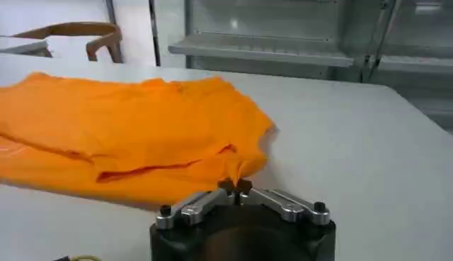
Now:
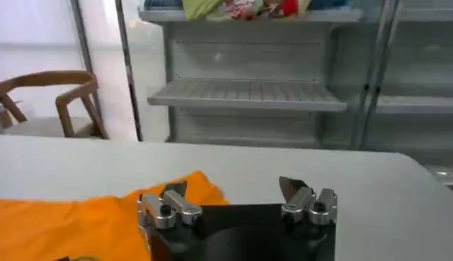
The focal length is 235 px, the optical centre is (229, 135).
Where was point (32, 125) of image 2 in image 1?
hidden
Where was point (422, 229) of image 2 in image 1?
[377, 121]
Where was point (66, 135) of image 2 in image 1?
hidden
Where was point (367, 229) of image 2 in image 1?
[334, 118]
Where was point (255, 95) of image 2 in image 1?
[267, 49]
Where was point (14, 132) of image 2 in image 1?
hidden
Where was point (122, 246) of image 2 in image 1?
[156, 113]
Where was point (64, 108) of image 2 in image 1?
[93, 54]
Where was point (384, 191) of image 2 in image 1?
[357, 103]
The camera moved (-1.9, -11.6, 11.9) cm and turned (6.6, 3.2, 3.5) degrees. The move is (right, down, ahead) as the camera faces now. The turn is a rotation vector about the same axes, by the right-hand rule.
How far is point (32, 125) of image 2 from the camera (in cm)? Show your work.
Match in image 1: hidden, so can't triangulate
Depth by eye ≈ 147.7 cm
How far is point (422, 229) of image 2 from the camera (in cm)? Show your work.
Match in image 1: (377, 121)
Lens distortion: small
With the camera's turn undone = (377, 121) rotated by (-6.6, -3.2, -3.5) degrees = (359, 140)
Shift in y = 140 − 229 = -89 px
Pixels from centre = 140 − 135 = 5 px
Depth = (focal length × move down − pixels from centre × move ahead) ÷ shift = (235 × (-11.6) − 5 × 11.9) ÷ (-89) = (-2726 − 59.5) ÷ (-89) = -2785.5 ÷ (-89) = 31.3 cm
